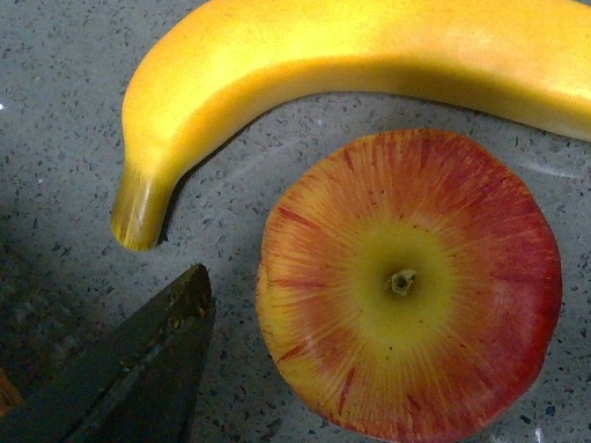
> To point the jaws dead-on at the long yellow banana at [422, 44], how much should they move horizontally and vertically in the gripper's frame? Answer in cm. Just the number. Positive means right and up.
[1.2, 3.5]
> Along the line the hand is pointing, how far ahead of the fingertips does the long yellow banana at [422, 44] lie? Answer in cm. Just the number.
5.7
